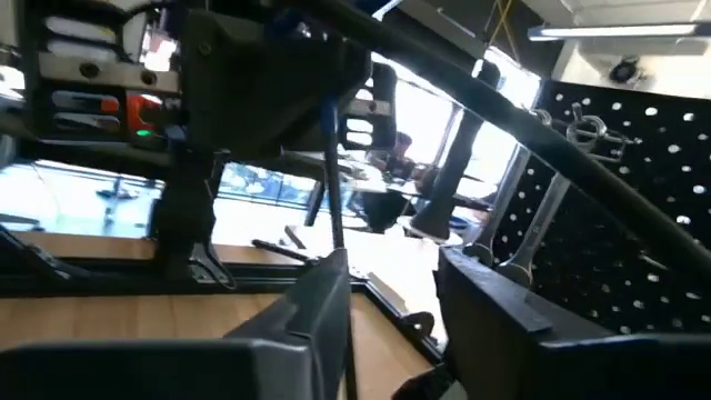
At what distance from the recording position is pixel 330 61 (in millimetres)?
126

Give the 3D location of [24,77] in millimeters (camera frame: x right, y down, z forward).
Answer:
(-125, -46, 132)

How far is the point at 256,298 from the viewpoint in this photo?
60.1 centimetres

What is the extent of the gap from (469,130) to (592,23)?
9.966 ft

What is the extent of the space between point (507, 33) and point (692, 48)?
1.942m

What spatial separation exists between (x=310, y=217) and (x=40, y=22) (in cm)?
268.4

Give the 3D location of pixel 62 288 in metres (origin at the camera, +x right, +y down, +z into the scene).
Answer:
(-0.386, 0.113, 0.459)

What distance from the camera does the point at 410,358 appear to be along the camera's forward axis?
58.1cm

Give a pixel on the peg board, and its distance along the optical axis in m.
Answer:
(680,178), 0.280 m

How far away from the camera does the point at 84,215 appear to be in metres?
2.280

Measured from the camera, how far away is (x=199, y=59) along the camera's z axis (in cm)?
14.7

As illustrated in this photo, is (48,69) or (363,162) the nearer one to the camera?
(48,69)

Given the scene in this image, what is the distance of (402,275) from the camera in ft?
3.512

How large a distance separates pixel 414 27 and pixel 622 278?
3817mm

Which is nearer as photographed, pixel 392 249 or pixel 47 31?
pixel 47 31

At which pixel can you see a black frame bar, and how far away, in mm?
(522, 116), 80 mm

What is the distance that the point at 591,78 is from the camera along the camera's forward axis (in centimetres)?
495.6

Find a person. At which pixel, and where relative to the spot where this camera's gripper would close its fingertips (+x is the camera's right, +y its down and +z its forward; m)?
(391, 167), offset (0.232, -0.298, 2.895)

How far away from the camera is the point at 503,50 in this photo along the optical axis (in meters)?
4.153

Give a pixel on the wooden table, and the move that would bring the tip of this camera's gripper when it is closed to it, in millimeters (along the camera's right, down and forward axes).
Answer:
[101,317], offset (-340, 129, 341)

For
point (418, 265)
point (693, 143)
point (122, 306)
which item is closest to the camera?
point (693, 143)
